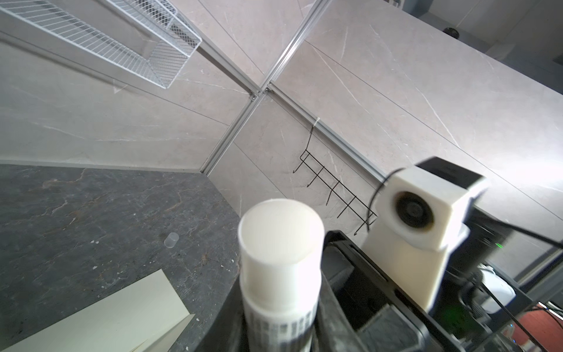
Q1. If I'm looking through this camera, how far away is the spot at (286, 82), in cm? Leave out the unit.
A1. 82.9

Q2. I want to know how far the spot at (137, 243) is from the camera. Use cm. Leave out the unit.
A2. 43.8

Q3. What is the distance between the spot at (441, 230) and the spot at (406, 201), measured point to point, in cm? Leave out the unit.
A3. 1.9

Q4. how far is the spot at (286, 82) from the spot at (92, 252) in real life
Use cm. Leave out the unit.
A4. 76.7

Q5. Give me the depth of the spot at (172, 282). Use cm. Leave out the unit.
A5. 42.6

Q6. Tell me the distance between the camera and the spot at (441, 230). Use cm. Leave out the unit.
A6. 9.7

